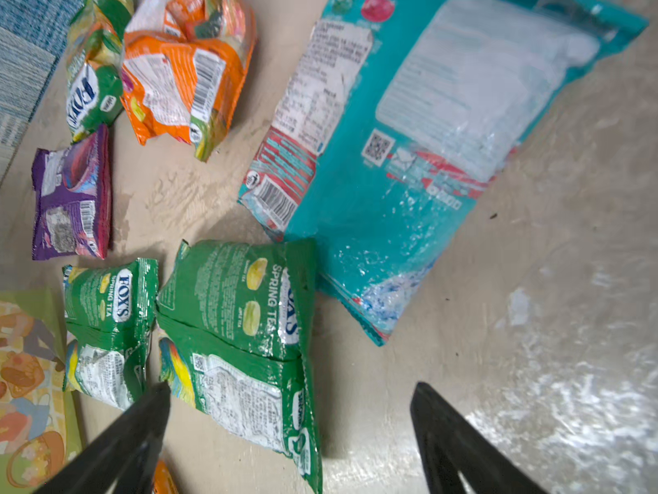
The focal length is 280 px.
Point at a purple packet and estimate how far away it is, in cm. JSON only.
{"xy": [70, 173], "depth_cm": 30.1}
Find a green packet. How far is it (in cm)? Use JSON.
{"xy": [109, 297], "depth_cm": 24.5}
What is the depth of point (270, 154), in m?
0.177
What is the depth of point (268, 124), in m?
0.200
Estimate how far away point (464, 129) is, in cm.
11.2
